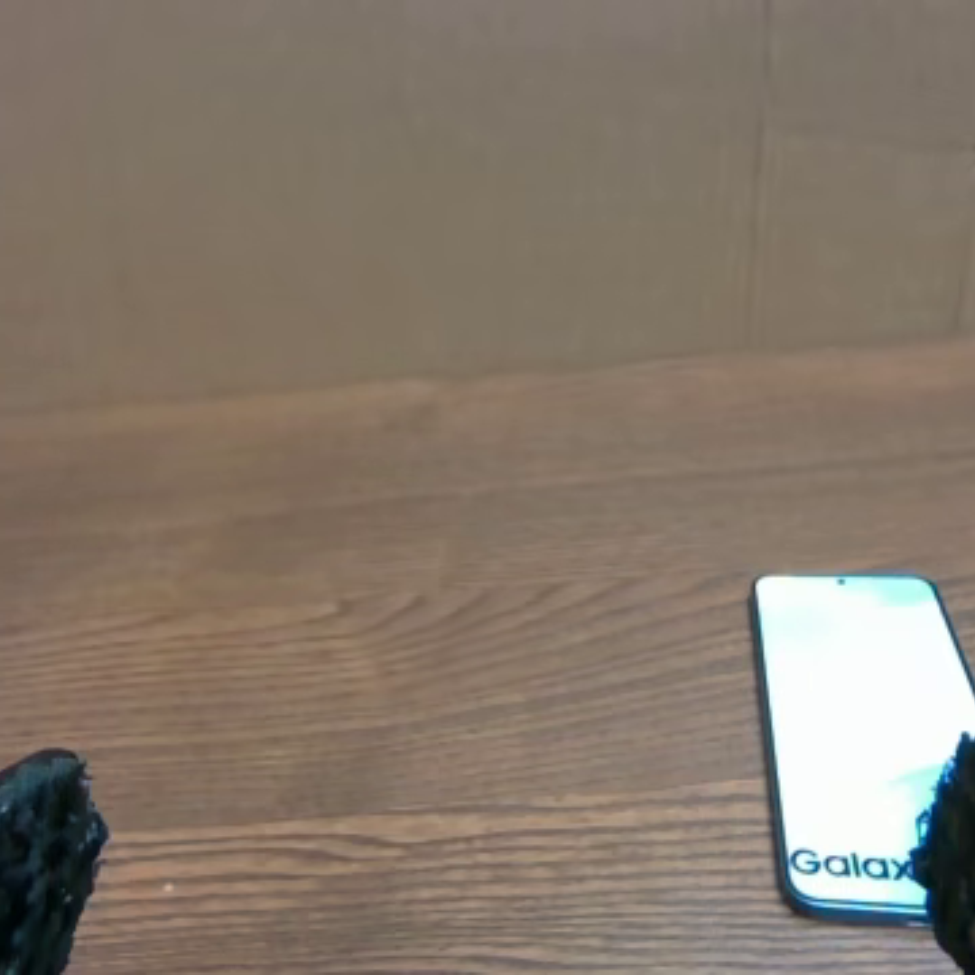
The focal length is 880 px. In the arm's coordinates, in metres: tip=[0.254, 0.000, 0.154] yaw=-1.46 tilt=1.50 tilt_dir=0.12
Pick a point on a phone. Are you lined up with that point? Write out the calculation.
Phone: at (865, 727)
Where the gripper would land, going straight down: below the picture
Error right in the picture: about 0.107 m
Error up in the picture: about 0.153 m
Picture right, in the arm's axes = (cos(yaw), sin(yaw)) = (cos(-1.46), sin(-1.46)) = (0.111, -0.994)
Picture up, in the arm's axes = (-sin(yaw), cos(yaw)) = (0.994, 0.111)
Move = error right * picture right + error up * picture up = 0.107 * (0.111, -0.994) + 0.153 * (0.994, 0.111) = (0.164, -0.089) m
New position = tip + move = (0.254, 0.000) + (0.164, -0.089) = (0.418, -0.089) m
Length of the move = sqrt(0.164^2 + (-0.089)^2) = 0.187 m
Lined up (within 0.02 m)? 0.187 >= 0.02, so no
